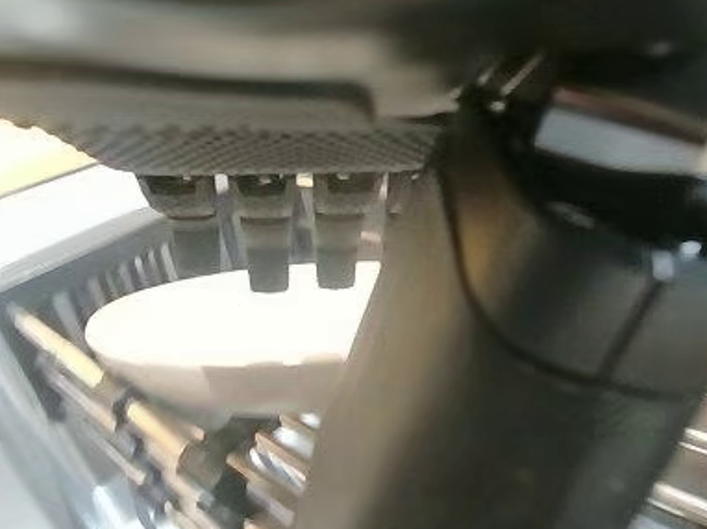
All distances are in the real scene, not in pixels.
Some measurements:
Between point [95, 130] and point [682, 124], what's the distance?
66 mm
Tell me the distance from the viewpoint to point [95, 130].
73 mm
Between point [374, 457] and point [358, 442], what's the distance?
3 mm
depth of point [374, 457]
61 mm
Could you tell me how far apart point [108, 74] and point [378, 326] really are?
39 mm
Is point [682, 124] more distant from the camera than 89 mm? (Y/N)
N
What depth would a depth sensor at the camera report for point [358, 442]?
64 mm
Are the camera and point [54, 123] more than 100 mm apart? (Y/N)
N
